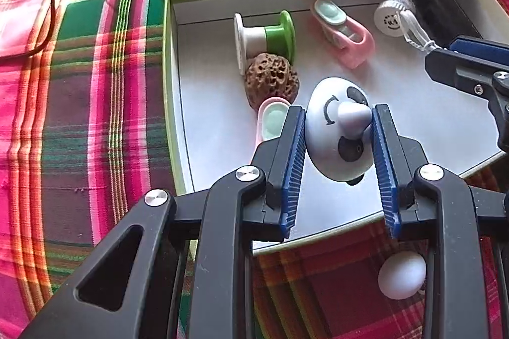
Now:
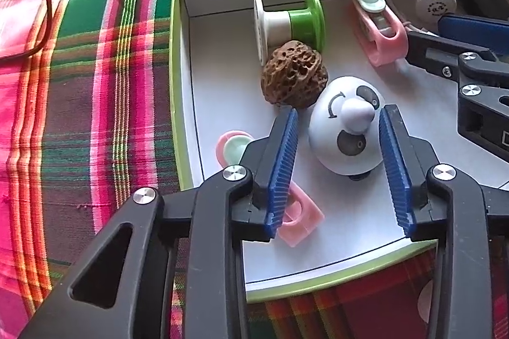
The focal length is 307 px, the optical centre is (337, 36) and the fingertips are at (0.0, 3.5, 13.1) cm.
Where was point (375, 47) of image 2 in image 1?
[347, 52]
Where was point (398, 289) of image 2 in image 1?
[364, 262]
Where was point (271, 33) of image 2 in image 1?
[249, 45]
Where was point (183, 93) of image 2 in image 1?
[173, 91]
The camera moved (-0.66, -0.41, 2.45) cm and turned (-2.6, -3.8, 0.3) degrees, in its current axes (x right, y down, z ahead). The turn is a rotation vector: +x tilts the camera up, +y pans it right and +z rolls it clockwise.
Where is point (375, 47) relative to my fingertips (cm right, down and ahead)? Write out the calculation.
Match in image 1: (347, 52)
Lens distortion: small
Corrected for the turn = (347, 52) rotated by (2.6, 3.8, -0.3) degrees = (367, 38)
Disparity in y = 38 - 47 = -9 px, too small to triangulate
Depth by eye ~ 15.9 cm
Right of the camera = (x - centre x) * depth / focal length = (375 - 337) * 15.9 / 307 = 2.0 cm
Down from the camera = (y - centre y) * depth / focal length = (47 - 36) * 15.9 / 307 = 0.6 cm
Offset = (right, down, depth) - fingertips = (2.0, 0.6, 15.9) - (0.0, 3.5, 13.1) = (2.0, -2.9, 2.8) cm
Is that point where the fingertips would close? no
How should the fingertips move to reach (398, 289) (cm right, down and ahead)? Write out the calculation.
Match in image 1: (364, 262)
Lens distortion: too large to triangulate
Depth by eye ~ 9.8 cm
Right of the camera ~ 2.7 cm
Down from the camera ~ 11.1 cm
Offset = (right, down, depth) - fingertips = (2.7, 11.1, 9.8) - (0.0, 3.5, 13.1) = (2.7, 7.6, -3.3) cm
Is that point where the fingertips would close? no
